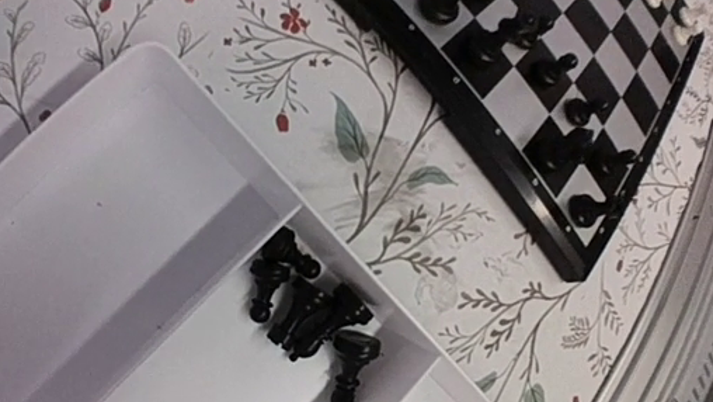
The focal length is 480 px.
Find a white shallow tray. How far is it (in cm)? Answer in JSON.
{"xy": [73, 360], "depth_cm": 16.4}
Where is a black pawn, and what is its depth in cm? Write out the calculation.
Position in the image: (270, 273)
Edge pixels: (249, 314), (274, 263)
Size in pixels = sqrt((274 - 249)^2 + (314 - 263)^2) = 57 px
Real size ≈ 2.3 cm
Depth = focal length * real size / size in pixels = 480 * 2.3 / 57 = 19.4 cm
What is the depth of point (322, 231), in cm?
17.0
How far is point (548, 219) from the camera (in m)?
0.220
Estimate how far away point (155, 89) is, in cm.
18.5
